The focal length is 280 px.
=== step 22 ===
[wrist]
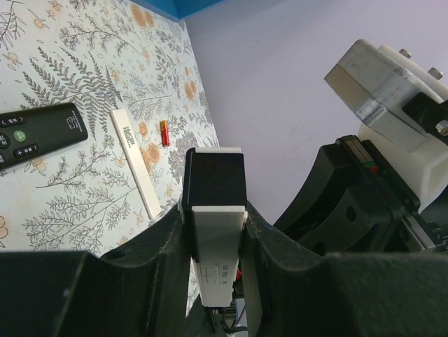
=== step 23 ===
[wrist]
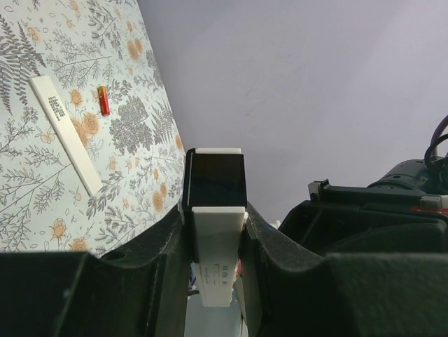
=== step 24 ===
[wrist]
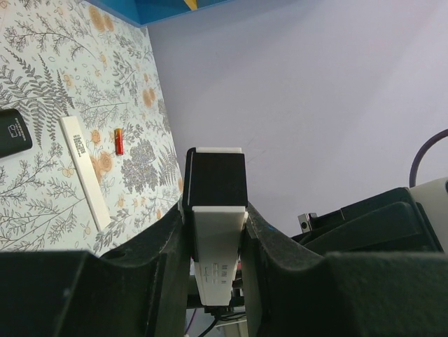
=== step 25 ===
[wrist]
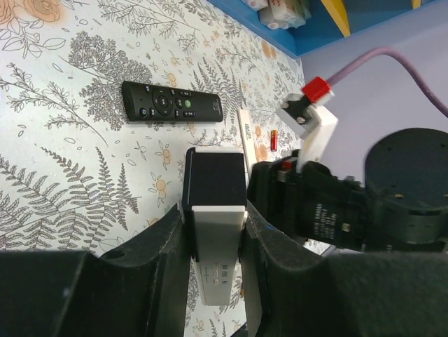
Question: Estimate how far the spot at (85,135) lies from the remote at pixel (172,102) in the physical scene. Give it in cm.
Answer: 10.2 cm or so.

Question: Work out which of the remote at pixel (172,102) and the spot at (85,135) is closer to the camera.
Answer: That's the spot at (85,135).

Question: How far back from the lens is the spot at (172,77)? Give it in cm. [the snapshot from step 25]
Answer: It's 32.8 cm away.

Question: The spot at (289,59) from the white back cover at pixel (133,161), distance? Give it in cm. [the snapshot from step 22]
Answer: Roughly 50.2 cm.

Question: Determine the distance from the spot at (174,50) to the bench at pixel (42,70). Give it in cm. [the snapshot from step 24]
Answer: It comes to 46.0 cm.

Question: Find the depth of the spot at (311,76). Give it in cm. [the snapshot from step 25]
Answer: Close to 80.6 cm.

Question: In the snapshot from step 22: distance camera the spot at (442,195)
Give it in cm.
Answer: I'd estimate 15.0 cm.

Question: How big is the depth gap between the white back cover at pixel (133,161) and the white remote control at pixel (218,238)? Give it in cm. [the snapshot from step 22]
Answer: 24.6 cm more distance.

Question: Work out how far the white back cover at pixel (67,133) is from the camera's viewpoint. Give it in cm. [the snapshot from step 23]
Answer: 32.7 cm or so.

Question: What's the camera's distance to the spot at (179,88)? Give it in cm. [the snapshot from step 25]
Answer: The spot at (179,88) sits about 31.7 cm away.

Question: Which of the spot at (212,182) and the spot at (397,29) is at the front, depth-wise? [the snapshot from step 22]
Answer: Closer: the spot at (212,182)

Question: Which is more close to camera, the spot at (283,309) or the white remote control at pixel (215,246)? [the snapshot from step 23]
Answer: It's the spot at (283,309).

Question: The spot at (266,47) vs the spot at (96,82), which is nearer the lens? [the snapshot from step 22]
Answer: Pretty sure it's the spot at (96,82).

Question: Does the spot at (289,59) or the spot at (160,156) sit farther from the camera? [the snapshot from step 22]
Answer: The more distant is the spot at (289,59).

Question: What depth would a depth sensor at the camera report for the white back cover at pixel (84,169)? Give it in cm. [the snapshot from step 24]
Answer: I'd estimate 34.6 cm.

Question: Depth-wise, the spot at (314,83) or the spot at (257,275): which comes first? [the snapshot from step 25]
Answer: Looks like the spot at (257,275).

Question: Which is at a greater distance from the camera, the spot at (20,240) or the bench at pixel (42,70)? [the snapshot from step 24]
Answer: The bench at pixel (42,70), it's more distant.

